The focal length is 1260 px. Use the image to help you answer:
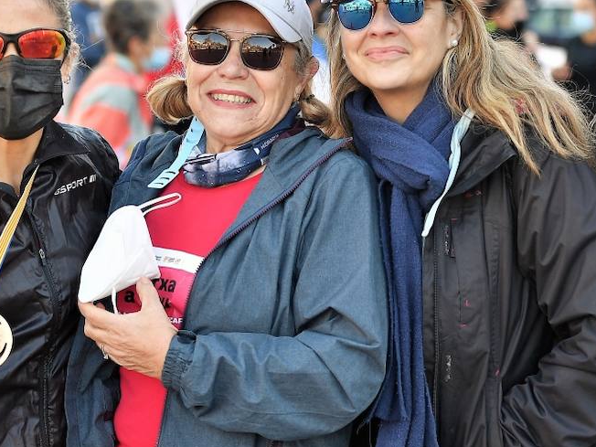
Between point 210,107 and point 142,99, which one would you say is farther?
point 142,99

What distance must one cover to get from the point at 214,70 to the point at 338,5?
0.31 m

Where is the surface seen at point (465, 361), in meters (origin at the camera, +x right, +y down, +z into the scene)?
(0.35, 0.29, 2.62)

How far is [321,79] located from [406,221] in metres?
2.19

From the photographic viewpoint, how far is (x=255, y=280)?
2.60 meters

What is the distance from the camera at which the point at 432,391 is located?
2669mm

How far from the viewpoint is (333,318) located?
2.54m

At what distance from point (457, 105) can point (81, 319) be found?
36.9 inches

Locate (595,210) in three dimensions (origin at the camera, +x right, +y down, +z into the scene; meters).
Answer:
(0.62, -0.03, 2.57)

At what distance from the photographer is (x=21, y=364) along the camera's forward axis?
8.66 feet

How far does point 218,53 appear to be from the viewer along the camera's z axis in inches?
111

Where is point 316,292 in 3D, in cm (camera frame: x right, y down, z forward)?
(4, 14, 256)

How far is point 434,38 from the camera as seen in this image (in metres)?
2.75

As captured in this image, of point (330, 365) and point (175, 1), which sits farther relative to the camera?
point (175, 1)

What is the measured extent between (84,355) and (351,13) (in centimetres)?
94

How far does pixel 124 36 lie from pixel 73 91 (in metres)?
2.89

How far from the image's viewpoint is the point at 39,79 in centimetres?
274

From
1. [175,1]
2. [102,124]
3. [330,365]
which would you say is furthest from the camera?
[175,1]

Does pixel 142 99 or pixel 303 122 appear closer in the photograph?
pixel 303 122

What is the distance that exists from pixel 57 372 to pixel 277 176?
2.04 ft

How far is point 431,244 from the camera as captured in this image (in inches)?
104

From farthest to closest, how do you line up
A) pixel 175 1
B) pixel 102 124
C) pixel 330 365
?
pixel 175 1 > pixel 102 124 > pixel 330 365

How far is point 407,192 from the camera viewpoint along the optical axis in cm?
269
